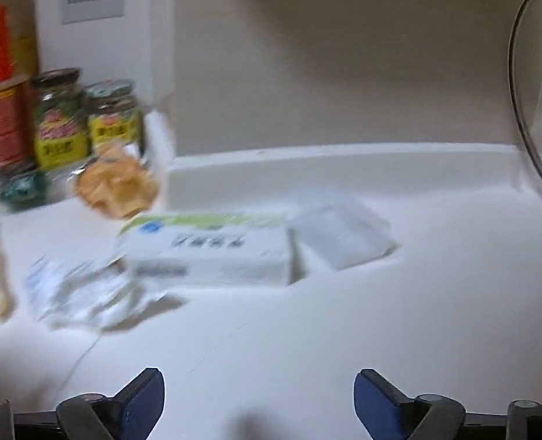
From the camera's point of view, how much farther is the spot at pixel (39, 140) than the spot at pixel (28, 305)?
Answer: approximately 183 mm
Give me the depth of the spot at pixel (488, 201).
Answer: approximately 475 mm
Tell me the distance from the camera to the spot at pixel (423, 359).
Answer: approximately 257 mm
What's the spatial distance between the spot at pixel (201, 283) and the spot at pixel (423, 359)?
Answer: approximately 163 mm
